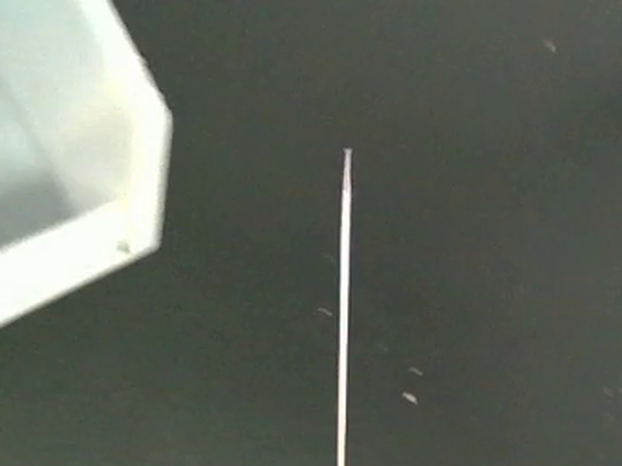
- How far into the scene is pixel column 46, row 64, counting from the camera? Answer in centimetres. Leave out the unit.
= 28.8
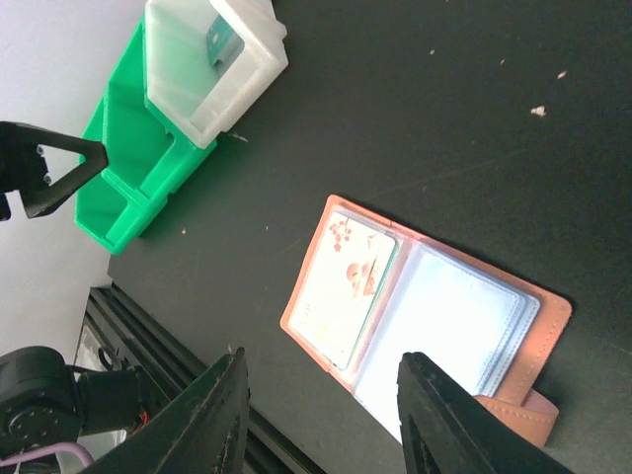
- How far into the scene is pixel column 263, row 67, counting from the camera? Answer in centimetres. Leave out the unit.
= 31.3
